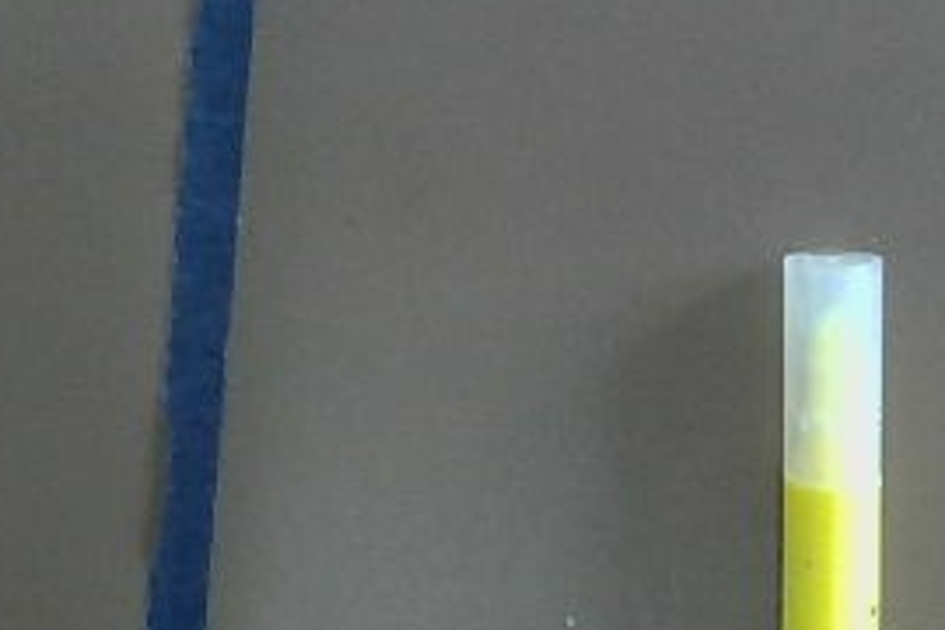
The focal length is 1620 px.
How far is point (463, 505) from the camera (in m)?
0.265
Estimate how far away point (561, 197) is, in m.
0.261
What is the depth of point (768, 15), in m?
0.259
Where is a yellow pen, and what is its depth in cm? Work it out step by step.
Position in the image: (831, 292)
Opposite edges: (782, 620), (876, 621)
Size in the image = √((876 − 782)² + (621 − 620)²) = 94 px
Physical size ≈ 1.5 cm
Distance from the camera = focal length × physical size / size in the image = 1620 × 1.5 / 94 = 25.9 cm
